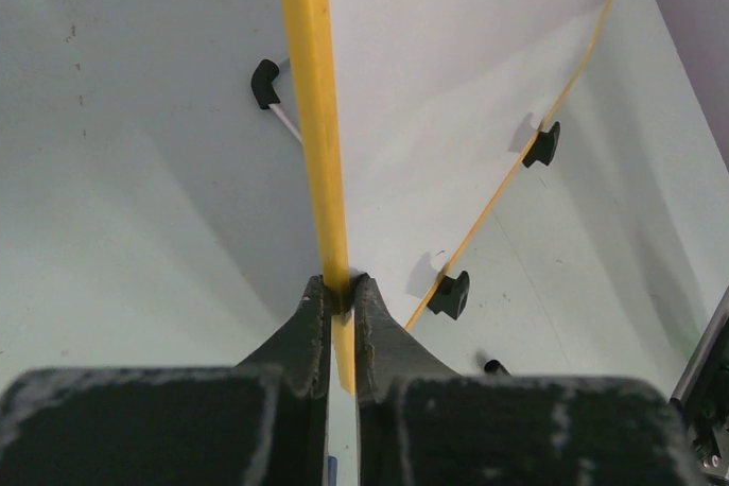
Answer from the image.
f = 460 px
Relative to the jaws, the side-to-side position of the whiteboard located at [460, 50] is 0.033 metres to the right.
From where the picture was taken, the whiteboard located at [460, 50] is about 0.133 metres away.
